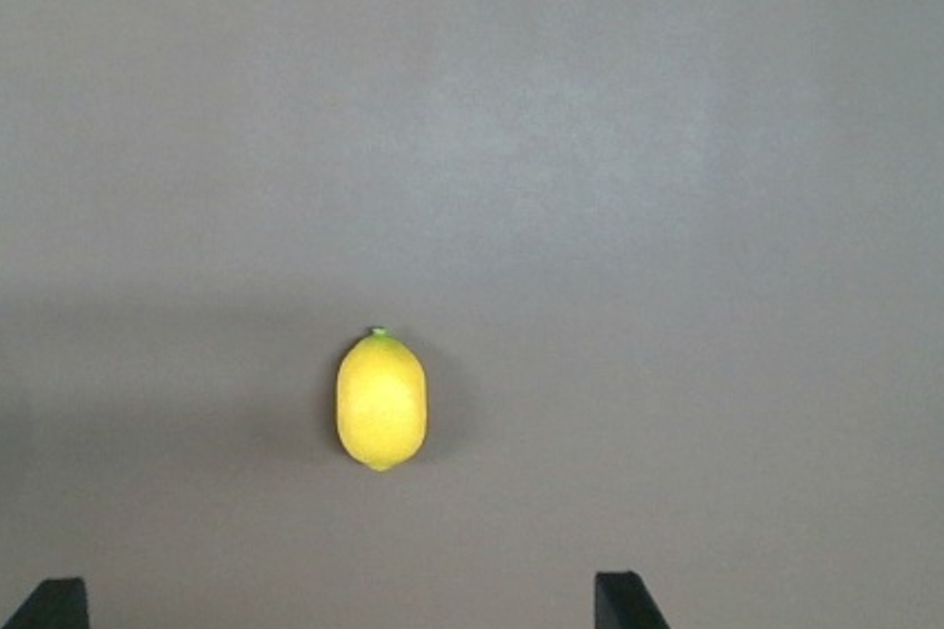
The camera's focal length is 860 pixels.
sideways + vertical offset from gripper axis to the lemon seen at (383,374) right: 0.3 cm and down: 5.0 cm
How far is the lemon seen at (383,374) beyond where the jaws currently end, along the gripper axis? about 38.4 cm
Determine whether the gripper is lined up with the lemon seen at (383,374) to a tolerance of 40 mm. no
